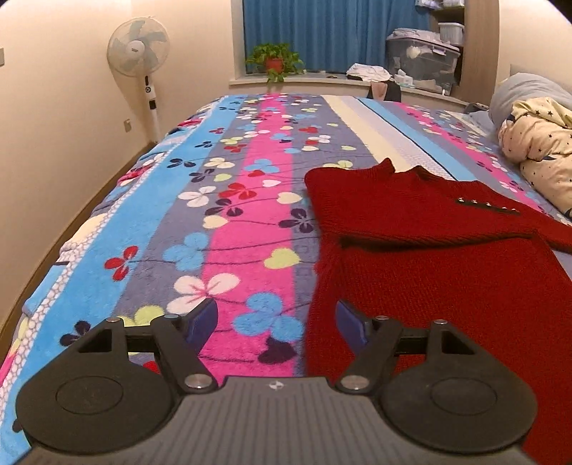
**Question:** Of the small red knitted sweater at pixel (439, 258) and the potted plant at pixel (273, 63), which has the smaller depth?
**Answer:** The small red knitted sweater is closer.

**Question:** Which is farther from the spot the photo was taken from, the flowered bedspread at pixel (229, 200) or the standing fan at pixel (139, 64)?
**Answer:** Looks like the standing fan.

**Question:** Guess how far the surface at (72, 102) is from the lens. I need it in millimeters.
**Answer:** 1006 mm.

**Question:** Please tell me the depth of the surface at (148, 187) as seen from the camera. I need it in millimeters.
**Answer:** Depth: 491 mm.

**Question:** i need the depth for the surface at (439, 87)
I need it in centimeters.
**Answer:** Maybe 165.9 cm.

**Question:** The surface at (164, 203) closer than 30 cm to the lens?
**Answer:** No

